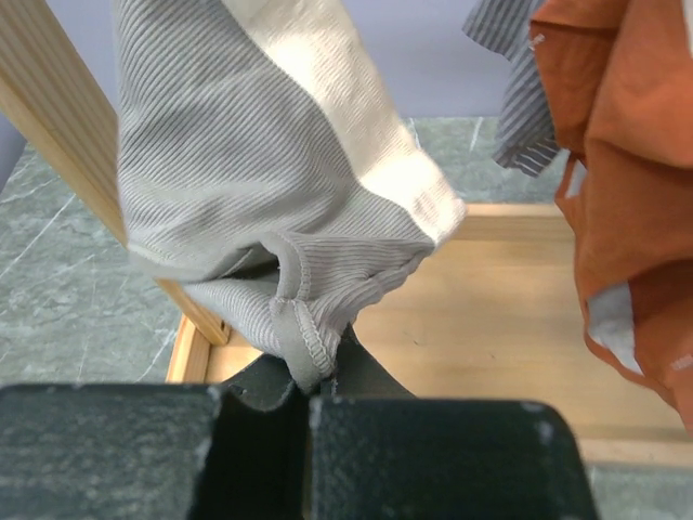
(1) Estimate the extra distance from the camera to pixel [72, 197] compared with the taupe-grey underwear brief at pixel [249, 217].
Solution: 0.388m.
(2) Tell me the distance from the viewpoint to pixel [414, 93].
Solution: 0.536m.
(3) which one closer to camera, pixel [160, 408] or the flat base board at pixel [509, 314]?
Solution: Pixel [160, 408].
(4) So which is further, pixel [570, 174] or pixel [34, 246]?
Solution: Pixel [34, 246].
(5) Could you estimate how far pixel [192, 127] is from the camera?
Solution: 0.141m.
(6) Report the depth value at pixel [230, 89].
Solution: 0.141m.
